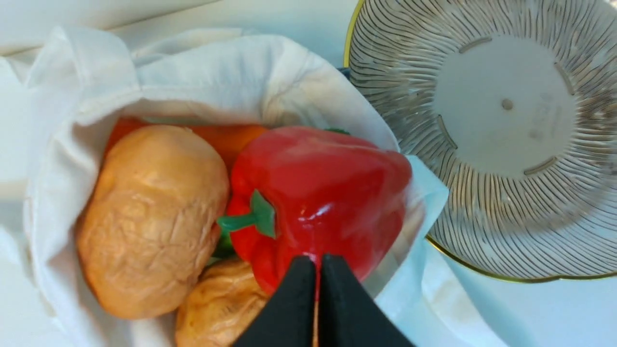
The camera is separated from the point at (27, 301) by 10.3 in.
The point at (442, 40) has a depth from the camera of 12.1 in.
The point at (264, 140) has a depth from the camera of 7.5 in.
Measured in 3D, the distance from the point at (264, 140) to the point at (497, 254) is 6.9 in.
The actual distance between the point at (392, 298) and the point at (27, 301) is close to 8.5 in.
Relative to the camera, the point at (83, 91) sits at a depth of 6.8 in.
